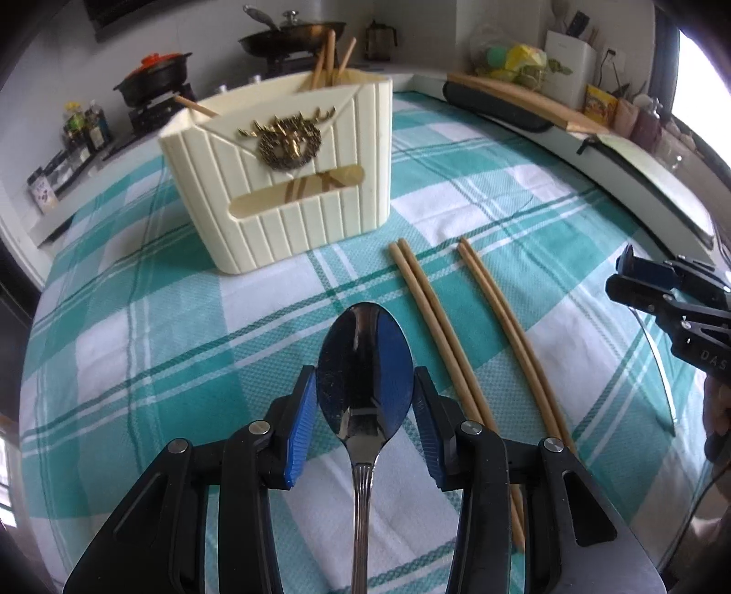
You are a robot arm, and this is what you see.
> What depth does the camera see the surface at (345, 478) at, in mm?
approx. 126 mm
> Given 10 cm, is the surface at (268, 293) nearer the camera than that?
no
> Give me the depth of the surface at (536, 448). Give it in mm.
approx. 67 mm
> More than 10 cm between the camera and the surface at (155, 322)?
yes
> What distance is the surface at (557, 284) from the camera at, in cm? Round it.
approx. 20 cm
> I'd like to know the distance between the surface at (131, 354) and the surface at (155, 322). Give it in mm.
approx. 35 mm
